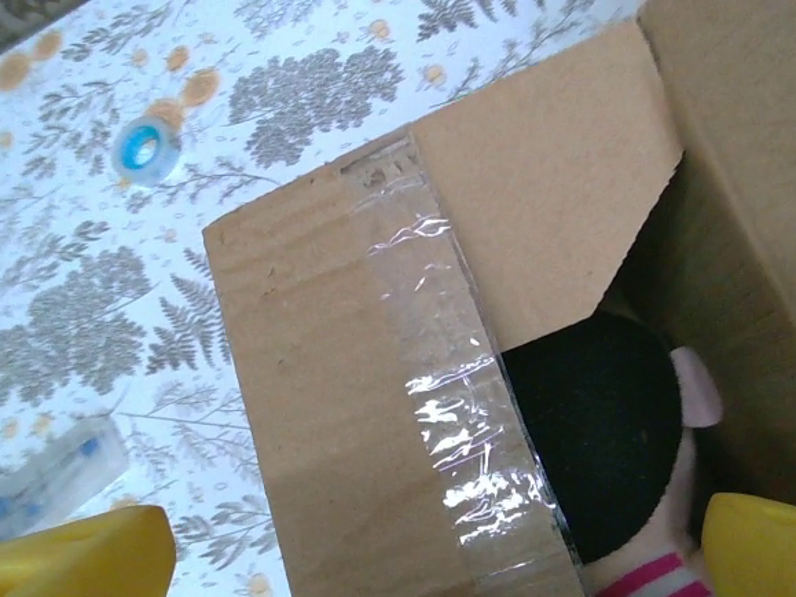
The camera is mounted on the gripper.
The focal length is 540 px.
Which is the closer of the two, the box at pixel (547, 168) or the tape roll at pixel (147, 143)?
The box

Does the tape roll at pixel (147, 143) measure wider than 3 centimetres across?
Yes

